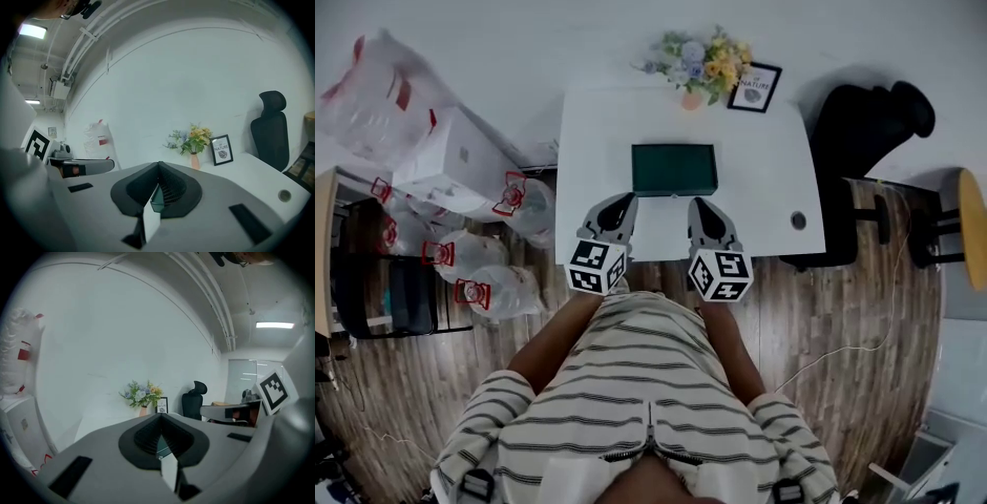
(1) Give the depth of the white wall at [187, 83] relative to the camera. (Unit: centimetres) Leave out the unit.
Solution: 53.3
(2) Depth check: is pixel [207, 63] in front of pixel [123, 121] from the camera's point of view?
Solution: yes
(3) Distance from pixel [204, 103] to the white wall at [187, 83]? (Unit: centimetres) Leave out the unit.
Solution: 21.5
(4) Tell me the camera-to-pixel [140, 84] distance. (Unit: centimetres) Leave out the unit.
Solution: 67.7
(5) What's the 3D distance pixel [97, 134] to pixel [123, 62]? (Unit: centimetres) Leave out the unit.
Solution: 97.8
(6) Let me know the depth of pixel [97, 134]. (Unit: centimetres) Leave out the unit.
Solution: 71.8
